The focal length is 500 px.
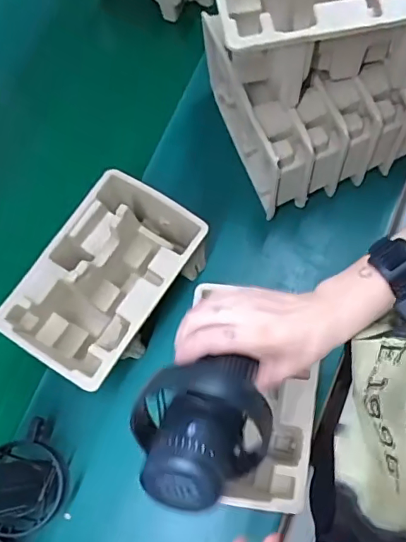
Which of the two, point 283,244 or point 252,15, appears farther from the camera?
point 283,244

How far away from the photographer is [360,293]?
40.3 cm

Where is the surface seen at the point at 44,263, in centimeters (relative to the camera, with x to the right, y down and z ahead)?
(-17.3, -0.5, 57.6)

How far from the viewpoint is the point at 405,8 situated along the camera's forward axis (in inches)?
18.07

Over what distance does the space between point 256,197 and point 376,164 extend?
0.164m

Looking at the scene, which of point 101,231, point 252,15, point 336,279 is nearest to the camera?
point 336,279

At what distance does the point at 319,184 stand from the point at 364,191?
82mm

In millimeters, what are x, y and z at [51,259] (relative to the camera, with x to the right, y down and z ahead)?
(-167, -9, 584)

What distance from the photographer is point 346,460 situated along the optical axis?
40.6 cm

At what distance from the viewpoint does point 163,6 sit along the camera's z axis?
2.619ft

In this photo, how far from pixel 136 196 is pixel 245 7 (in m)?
0.234

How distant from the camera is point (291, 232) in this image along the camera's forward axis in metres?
0.676

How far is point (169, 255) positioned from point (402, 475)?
34.6 cm

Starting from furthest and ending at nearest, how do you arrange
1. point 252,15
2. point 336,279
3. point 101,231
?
1. point 101,231
2. point 252,15
3. point 336,279

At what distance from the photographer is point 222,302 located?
1.316ft

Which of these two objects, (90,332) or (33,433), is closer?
(33,433)

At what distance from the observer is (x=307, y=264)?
2.145 ft

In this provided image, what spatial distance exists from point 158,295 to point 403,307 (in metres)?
0.276

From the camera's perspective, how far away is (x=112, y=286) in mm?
637

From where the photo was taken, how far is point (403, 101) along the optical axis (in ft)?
1.886

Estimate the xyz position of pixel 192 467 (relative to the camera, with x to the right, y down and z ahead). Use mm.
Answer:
(-6, 120, 291)

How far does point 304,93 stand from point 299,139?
0.170ft
